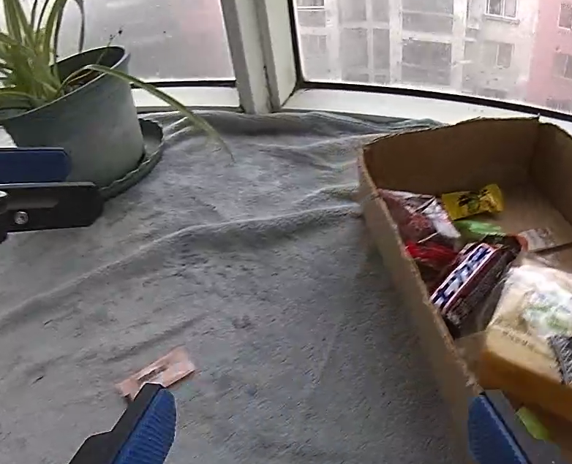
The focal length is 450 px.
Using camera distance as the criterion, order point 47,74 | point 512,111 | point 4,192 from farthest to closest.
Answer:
point 512,111 → point 47,74 → point 4,192

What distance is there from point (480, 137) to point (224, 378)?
0.250 metres

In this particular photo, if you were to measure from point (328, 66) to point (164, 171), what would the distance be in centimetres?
20.1

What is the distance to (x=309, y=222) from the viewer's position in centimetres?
33.5

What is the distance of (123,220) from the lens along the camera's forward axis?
0.380 m

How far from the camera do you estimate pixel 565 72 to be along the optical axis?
0.357m

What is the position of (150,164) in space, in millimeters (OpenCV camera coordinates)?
(-132, -67, 425)

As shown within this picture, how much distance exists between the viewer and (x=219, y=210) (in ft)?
1.208

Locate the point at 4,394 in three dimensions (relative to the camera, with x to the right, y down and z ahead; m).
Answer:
(-0.201, 0.109, 0.258)

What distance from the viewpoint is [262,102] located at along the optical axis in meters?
0.455

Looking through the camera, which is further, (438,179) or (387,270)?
(438,179)

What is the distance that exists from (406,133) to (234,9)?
0.674ft

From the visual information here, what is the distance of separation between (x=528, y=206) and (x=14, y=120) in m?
0.430

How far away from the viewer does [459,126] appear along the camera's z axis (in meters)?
0.309

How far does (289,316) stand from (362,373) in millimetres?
61

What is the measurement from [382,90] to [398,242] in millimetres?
270

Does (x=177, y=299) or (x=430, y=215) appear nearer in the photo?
(x=430, y=215)

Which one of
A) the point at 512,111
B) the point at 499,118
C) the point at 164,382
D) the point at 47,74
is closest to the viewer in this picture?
the point at 164,382

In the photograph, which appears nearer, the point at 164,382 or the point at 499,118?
the point at 164,382

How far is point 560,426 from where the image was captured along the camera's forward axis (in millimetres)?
185

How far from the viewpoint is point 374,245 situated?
314mm

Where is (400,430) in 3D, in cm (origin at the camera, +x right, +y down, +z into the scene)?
(5.9, 10.2, 21.2)

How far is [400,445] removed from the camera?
206 mm
